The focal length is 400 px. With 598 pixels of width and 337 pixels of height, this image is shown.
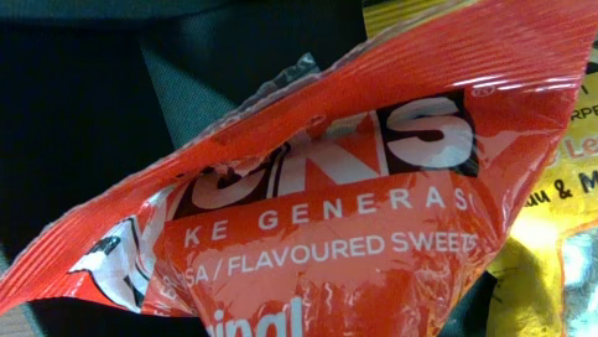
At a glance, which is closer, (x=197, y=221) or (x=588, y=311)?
(x=197, y=221)

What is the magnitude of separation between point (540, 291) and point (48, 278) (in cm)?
12.1

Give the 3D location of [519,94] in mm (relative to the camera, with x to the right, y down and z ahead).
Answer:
(43, -14, 77)

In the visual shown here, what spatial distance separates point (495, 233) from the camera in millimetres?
68

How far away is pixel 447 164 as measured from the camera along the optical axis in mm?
71

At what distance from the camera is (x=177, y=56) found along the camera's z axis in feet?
0.47

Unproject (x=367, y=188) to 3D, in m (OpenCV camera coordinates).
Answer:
(0.012, 0.004, 0.070)

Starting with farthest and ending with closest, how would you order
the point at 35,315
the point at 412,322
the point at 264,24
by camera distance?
the point at 264,24, the point at 35,315, the point at 412,322

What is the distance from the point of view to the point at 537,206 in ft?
0.29

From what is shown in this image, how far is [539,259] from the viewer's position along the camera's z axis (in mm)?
100

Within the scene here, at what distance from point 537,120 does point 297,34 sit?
0.08 m

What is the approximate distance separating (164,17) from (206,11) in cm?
1.4

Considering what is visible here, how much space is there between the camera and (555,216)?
0.09 metres

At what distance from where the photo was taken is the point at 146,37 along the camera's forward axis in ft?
0.47

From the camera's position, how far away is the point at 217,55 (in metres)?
0.14

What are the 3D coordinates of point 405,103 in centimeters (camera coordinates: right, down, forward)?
(2.2, -1.3, 8.3)

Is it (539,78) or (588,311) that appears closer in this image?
(539,78)

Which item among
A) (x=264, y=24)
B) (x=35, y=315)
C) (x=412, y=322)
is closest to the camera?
(x=412, y=322)

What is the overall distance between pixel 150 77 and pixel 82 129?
0.04m

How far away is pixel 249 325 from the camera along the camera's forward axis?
66 millimetres

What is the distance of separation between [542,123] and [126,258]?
3.44 inches

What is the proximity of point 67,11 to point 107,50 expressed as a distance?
0.093 feet
